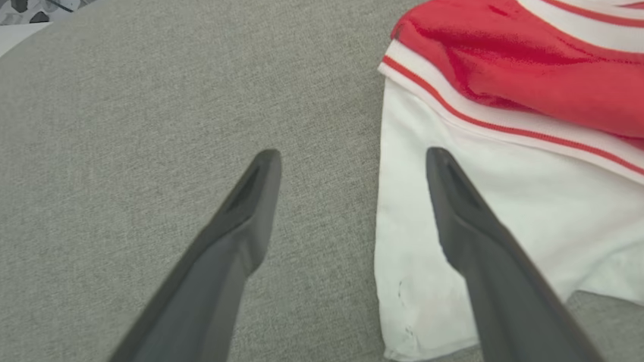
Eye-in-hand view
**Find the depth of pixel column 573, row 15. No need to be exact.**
16 cm.

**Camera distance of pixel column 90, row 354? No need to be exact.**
19 cm.

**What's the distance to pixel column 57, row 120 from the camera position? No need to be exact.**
23 cm.

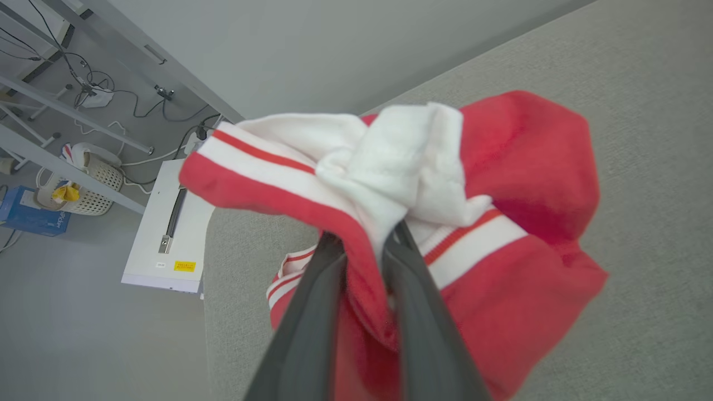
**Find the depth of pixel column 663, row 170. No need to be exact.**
19 cm.

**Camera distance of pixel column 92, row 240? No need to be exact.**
90 cm.

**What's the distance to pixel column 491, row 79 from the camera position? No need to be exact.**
28 cm.

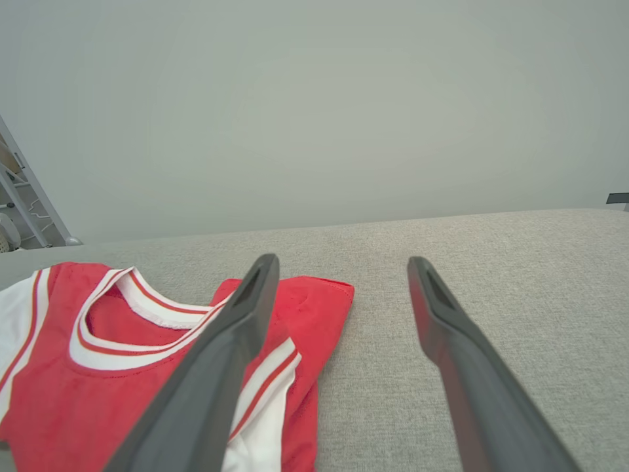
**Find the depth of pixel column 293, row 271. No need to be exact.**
31 cm.

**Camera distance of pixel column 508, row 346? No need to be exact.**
21 cm.

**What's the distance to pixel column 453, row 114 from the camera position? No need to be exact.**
48 cm.

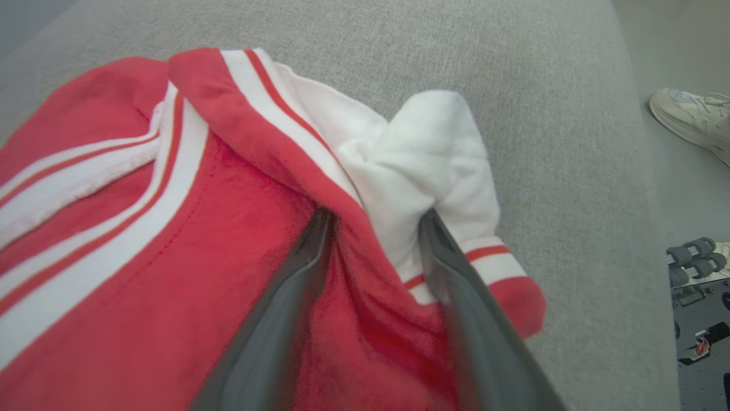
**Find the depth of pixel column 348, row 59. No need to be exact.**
23 cm.

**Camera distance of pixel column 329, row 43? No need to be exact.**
24 cm.

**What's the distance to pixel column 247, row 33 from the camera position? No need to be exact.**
23 cm.

